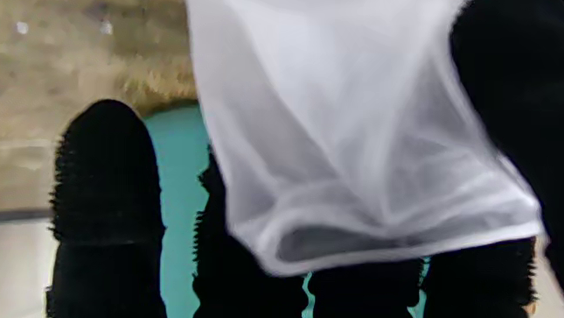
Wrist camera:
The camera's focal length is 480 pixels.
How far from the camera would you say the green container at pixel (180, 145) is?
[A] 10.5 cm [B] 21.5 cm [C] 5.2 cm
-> [B]
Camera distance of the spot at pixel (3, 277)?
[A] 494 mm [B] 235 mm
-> [A]
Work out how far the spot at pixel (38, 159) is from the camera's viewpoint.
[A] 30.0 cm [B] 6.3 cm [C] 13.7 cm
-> [A]
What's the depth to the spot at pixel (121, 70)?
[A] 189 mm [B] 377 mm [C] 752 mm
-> [A]
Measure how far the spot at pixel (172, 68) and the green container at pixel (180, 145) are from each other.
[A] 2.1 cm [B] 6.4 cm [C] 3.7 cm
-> [C]
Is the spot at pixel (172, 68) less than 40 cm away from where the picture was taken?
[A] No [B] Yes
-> [B]
